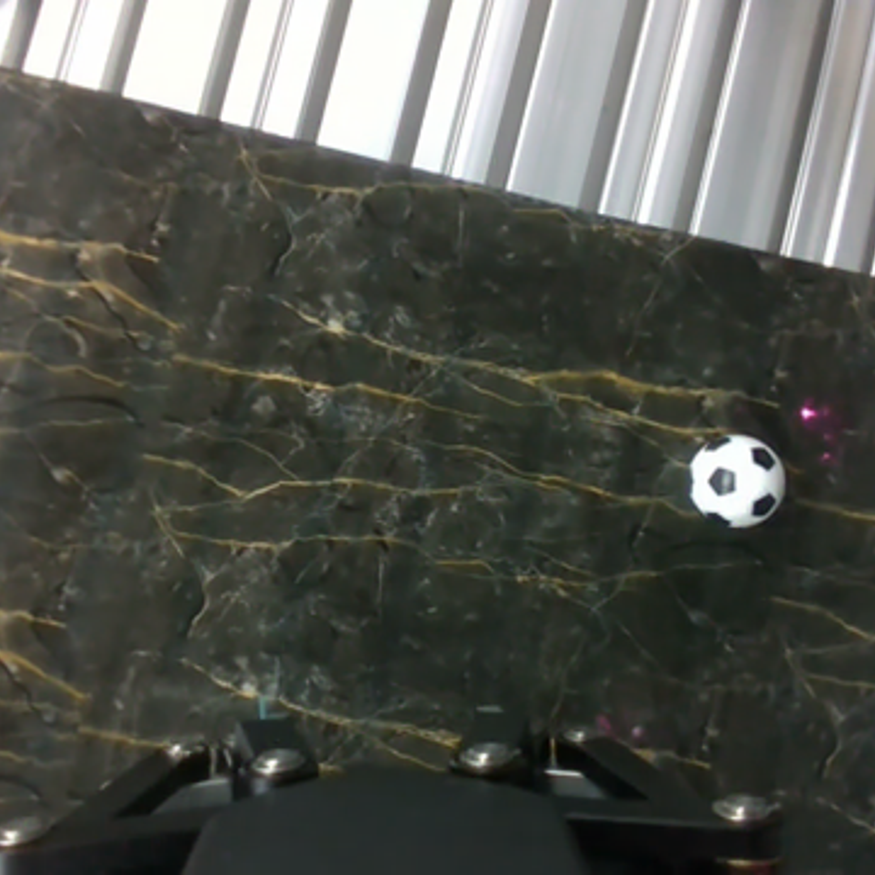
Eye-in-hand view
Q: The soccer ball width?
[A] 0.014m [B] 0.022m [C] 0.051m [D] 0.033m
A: D
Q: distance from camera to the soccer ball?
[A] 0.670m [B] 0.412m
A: B
